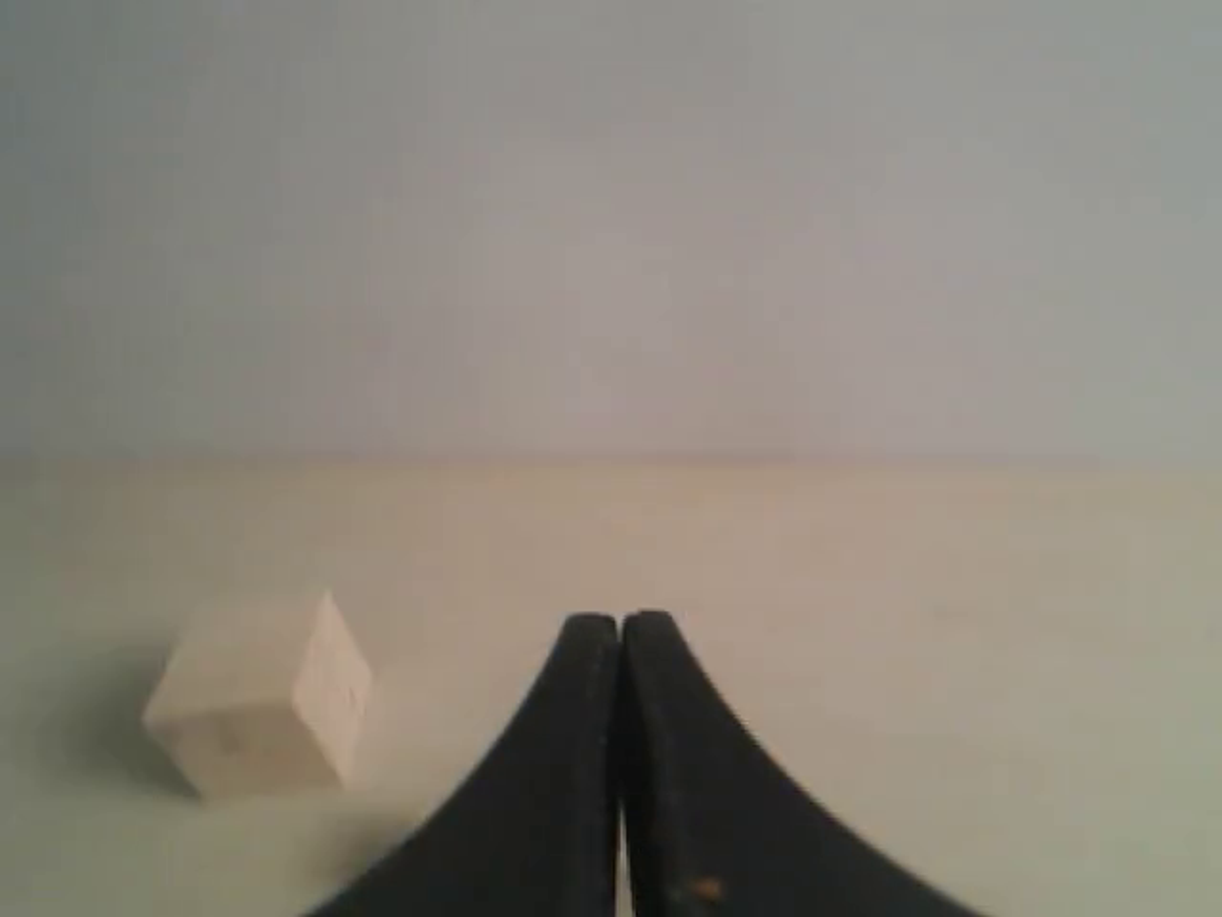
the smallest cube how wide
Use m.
about 0.120 m
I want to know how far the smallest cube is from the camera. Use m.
about 0.472 m
